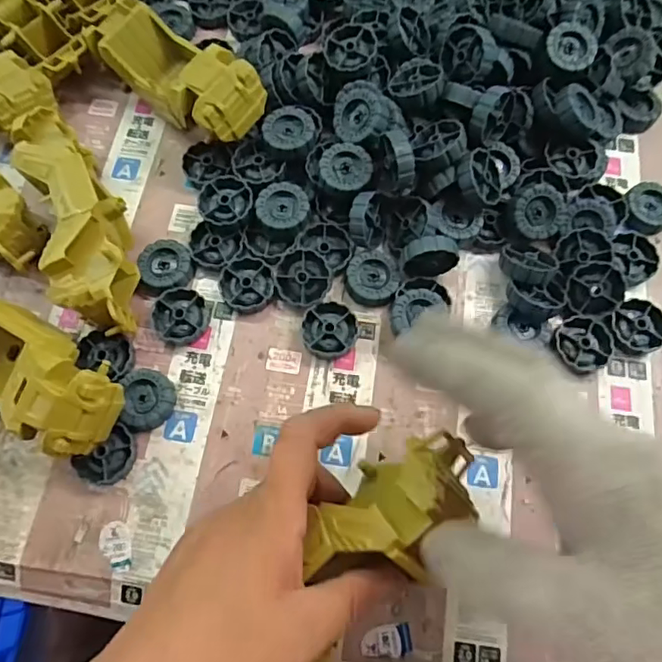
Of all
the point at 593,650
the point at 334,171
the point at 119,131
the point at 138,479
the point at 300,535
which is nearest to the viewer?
the point at 593,650

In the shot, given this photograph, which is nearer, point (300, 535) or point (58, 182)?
point (300, 535)

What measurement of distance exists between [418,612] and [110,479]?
8.07 inches

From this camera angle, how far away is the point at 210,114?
1.233 ft

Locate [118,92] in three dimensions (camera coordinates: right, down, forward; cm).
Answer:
(-17.9, -20.1, 45.9)

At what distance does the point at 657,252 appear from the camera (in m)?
0.412

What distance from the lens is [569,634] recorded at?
18.7 centimetres

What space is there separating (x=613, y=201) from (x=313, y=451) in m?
0.313

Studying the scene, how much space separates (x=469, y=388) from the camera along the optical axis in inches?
8.55

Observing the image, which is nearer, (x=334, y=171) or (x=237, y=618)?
(x=237, y=618)

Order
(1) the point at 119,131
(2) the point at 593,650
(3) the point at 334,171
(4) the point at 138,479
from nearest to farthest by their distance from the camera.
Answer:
1. (2) the point at 593,650
2. (4) the point at 138,479
3. (3) the point at 334,171
4. (1) the point at 119,131

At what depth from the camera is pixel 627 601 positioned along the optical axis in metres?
0.183

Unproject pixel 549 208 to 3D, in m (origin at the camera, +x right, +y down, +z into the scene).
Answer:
(0.156, -0.087, 0.389)

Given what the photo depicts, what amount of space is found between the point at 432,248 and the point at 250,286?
0.128 metres

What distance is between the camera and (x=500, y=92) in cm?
37.2

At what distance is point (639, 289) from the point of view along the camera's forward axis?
0.401 metres

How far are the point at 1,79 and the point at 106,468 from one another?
0.294 meters

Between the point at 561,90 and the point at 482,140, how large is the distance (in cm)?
7.7

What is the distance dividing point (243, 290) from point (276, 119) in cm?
13.0

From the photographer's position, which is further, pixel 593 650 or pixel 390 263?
pixel 390 263

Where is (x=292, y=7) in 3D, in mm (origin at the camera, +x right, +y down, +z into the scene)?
(-32, -269, 455)

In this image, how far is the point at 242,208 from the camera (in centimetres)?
39.4

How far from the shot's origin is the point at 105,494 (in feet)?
1.140
